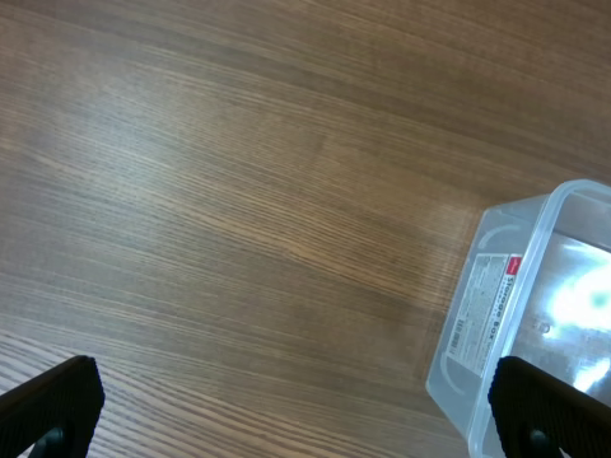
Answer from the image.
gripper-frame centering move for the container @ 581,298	right: 0.240 m; down: 0.134 m
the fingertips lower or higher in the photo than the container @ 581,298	lower
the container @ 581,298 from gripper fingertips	0.351 m
